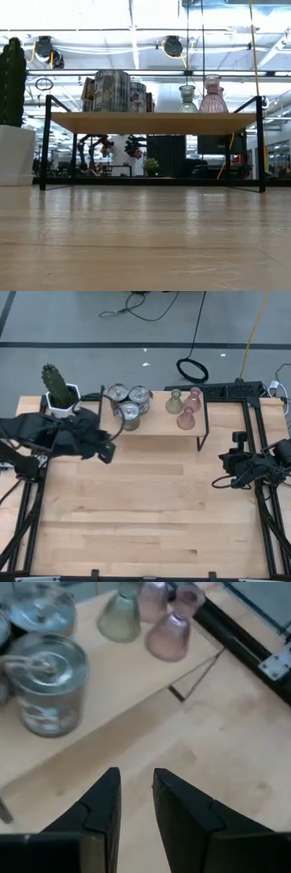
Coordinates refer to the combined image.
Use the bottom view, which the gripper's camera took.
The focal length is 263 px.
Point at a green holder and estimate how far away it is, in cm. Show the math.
Position in the image: (120, 614)
Edges: (107, 604), (139, 624)
Apparent size = √((139 − 107)² + (624 − 604)²) = 38 px
Real size ≈ 5.5 cm
Depth = focal length × real size ÷ apparent size = 263 × 5.5 ÷ 38 = 38.1 cm
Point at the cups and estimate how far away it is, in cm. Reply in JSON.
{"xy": [47, 684], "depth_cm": 23.4}
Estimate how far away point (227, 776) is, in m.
0.50
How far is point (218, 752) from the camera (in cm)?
51.6
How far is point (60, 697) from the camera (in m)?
0.24
